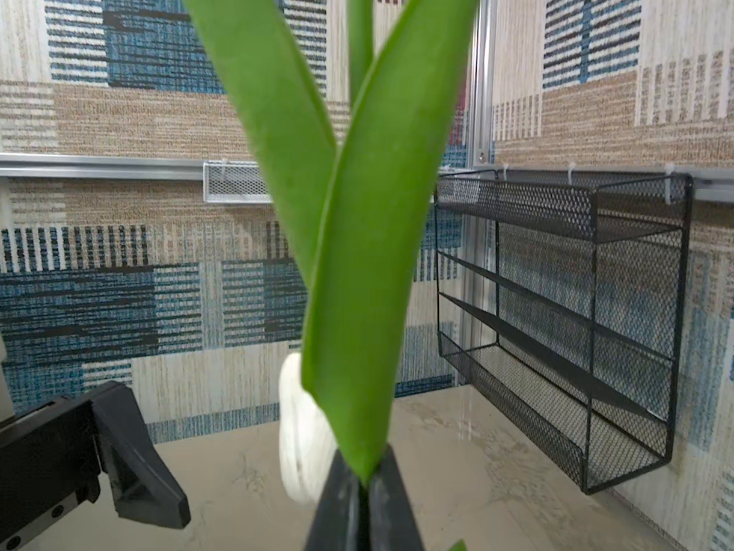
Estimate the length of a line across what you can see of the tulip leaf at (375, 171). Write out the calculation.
True size: about 1.8 cm
Edges: (337, 163), (434, 184)
Size in pixels = sqrt((434 - 337)^2 + (184 - 163)^2) = 99 px
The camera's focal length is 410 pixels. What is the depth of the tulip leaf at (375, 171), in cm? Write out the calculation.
Distance from the camera = focal length * true size / size in pixels = 410 * 1.8 / 99 = 7.5 cm
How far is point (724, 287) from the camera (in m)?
0.422
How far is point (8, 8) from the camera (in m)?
0.543
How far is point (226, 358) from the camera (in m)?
0.707
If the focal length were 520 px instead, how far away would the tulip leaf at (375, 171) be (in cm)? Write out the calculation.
Distance from the camera = focal length * true size / size in pixels = 520 * 1.8 / 99 = 9.5 cm
